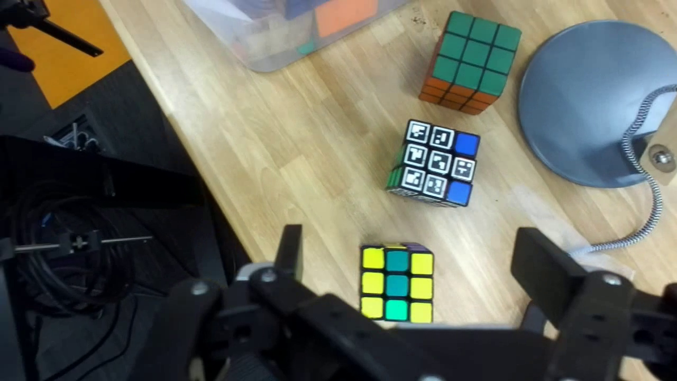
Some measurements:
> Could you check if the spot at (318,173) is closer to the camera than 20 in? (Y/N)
Y
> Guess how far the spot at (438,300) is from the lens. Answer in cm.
34.8 cm
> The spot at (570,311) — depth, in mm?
94 mm
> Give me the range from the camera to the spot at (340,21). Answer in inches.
12.9 in
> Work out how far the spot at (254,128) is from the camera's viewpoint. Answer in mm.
360 mm
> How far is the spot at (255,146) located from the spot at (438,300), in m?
0.218 m
